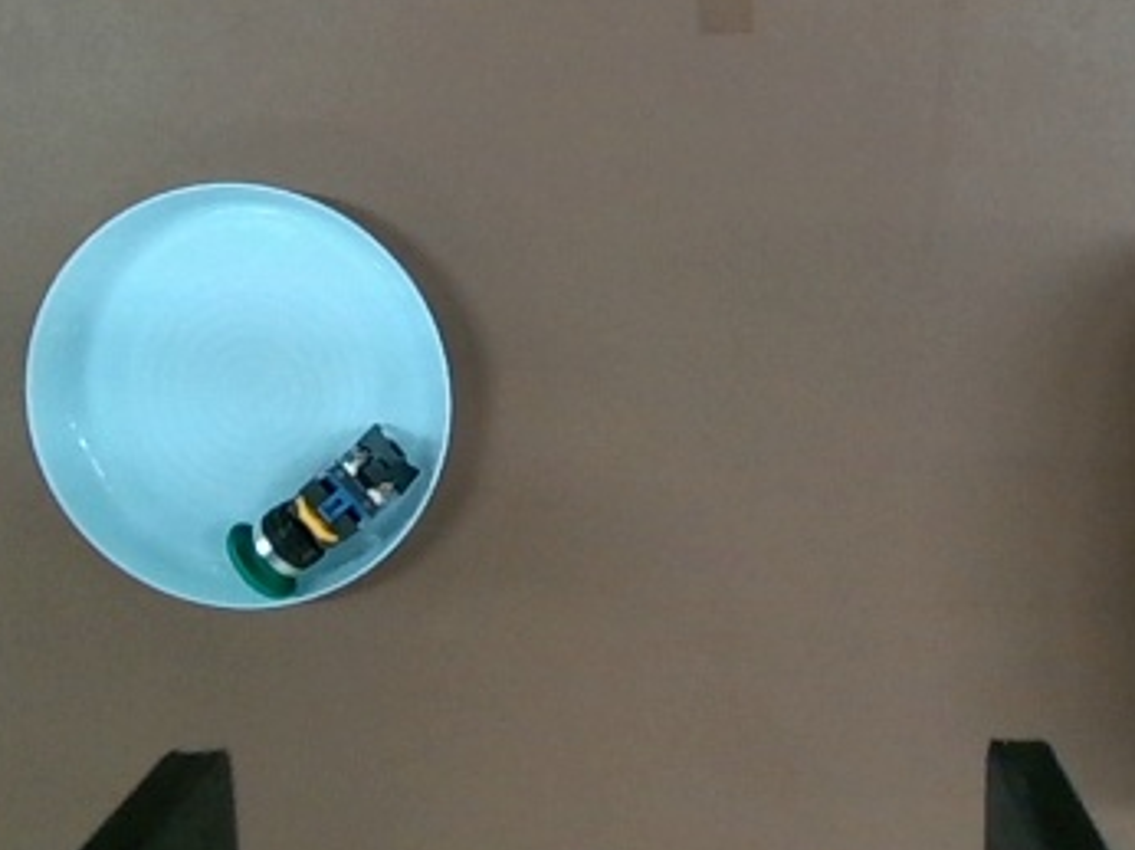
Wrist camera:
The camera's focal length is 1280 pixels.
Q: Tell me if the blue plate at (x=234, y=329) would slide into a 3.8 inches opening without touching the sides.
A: no
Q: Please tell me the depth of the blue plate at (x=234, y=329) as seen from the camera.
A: 55.8 centimetres
